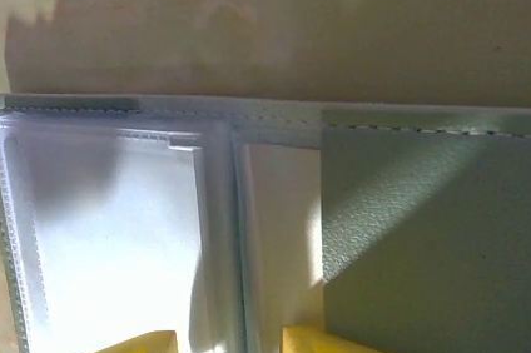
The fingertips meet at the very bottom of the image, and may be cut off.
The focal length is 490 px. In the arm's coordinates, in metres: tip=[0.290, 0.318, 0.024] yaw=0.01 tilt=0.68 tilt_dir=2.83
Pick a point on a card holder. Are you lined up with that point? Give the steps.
Card holder: pixel (469, 273)
Spot straight below the gripper: (235, 346)
Error right in the image ≈ 0.039 m
Error up in the image ≈ 0.026 m
Image right, in the arm's axes = (cos(yaw), sin(yaw)) = (cos(0.01), sin(0.01)) = (1.000, 0.010)
Image up, in the arm's axes = (-sin(yaw), cos(yaw)) = (-0.010, 1.000)
Move = error right * image right + error up * image up = 0.039 * (1.000, 0.010) + 0.026 * (-0.010, 1.000) = (0.039, 0.026) m
New position = tip + move = (0.290, 0.318) + (0.039, 0.026) = (0.329, 0.344) m
Distance to move = sqrt(0.039^2 + 0.026^2) = 0.047 m
Lined up (within 0.02 m)? 0.047 >= 0.02, so no
